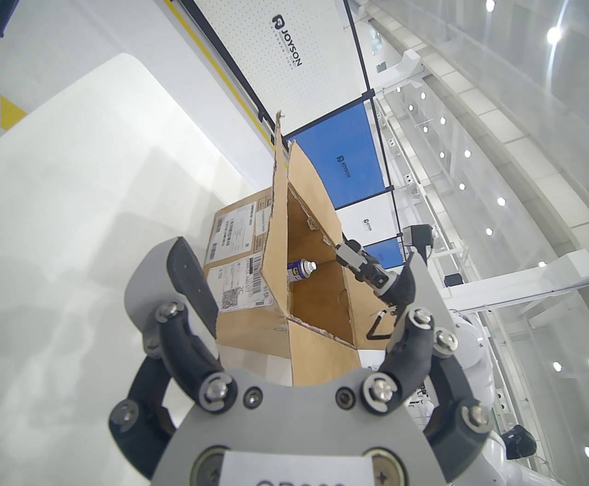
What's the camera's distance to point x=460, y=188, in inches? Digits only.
259.1

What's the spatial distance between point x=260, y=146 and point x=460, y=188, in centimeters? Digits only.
694.6

